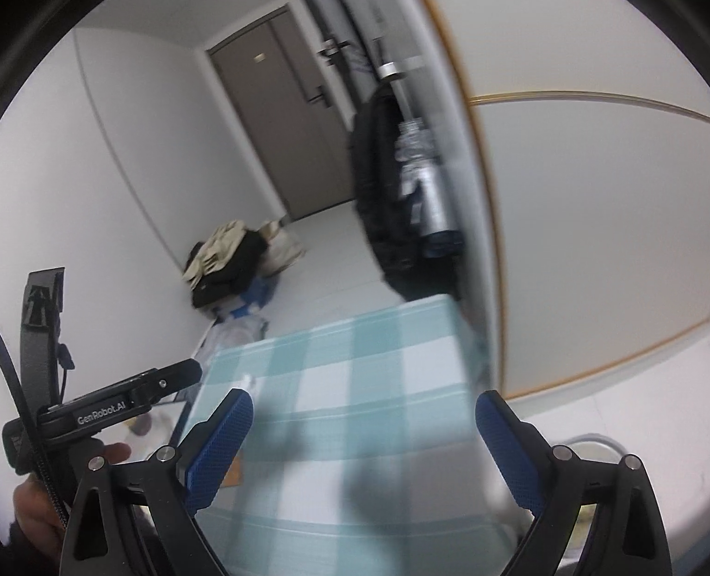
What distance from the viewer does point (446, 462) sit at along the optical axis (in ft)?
0.72

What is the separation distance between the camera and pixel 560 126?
0.713ft

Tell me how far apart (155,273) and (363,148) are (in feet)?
4.07

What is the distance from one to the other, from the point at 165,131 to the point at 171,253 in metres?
0.85

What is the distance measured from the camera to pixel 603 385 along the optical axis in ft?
1.59

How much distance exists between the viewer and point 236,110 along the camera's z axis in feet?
6.73

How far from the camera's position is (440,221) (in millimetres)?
409

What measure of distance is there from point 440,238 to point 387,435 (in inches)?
11.68

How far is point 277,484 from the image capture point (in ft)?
0.86

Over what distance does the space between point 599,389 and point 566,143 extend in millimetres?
634

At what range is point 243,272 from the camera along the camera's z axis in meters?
1.29

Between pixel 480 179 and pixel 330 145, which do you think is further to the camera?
pixel 330 145

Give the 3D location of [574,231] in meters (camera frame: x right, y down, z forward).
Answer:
(0.285, -0.081, 0.288)

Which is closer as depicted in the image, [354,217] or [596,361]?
[596,361]

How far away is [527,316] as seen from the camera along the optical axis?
1.249ft

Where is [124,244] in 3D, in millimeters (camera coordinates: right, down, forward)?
(-1073, -228, 996)

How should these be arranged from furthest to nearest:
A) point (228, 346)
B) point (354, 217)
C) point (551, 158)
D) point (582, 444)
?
1. point (354, 217)
2. point (228, 346)
3. point (582, 444)
4. point (551, 158)

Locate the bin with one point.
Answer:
[594,446]
